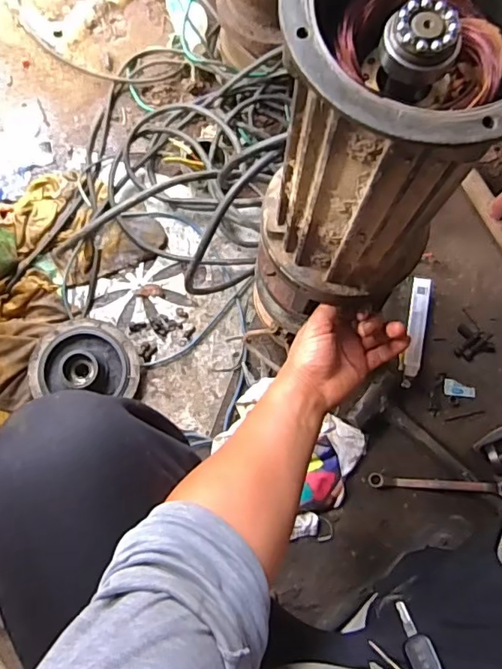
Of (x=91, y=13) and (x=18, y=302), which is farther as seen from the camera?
(x=91, y=13)

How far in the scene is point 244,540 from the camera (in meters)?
0.38

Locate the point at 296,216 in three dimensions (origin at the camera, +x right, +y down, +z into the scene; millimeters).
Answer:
(39, -101, 450)

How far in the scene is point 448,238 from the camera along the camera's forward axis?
930 millimetres

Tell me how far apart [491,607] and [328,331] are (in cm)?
29.4

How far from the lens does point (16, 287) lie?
858 mm

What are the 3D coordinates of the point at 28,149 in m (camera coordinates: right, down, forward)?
(-0.404, -0.336, 0.948)

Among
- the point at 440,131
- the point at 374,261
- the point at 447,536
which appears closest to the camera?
the point at 440,131

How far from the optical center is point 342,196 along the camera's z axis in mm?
377

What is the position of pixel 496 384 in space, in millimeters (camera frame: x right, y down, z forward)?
(400, 82, 858)

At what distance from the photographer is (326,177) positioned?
0.37m

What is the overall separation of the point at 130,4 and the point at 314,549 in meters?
1.05

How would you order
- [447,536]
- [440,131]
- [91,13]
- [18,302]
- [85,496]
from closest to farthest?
[440,131] → [85,496] → [447,536] → [18,302] → [91,13]

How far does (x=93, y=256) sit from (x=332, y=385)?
1.747 feet

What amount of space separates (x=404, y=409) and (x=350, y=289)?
394mm

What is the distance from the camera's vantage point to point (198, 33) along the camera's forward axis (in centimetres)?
93.4

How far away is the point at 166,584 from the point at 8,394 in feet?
1.99

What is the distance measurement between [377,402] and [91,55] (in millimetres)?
830

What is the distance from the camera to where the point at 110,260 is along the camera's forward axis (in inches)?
35.54

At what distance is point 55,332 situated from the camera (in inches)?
32.98

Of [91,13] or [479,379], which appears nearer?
[479,379]

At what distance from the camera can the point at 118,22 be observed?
3.319ft

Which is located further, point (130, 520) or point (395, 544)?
point (395, 544)
